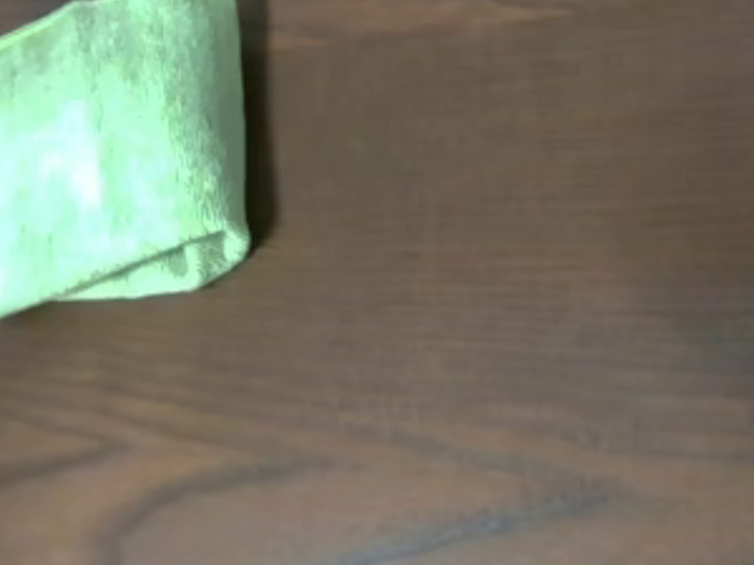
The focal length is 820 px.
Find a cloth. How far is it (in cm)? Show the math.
Location: (81, 156)
Opposite edges: (54, 14), (105, 296)
Apparent span = √((105 - 54)² + (296 - 14)²) = 287 px
True span ≈ 11.8 cm
Distance = focal length × true span / apparent span = 820 × 11.8 / 287 = 33.7 cm
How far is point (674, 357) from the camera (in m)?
0.266
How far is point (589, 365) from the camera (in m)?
0.275
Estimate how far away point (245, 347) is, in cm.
32.6
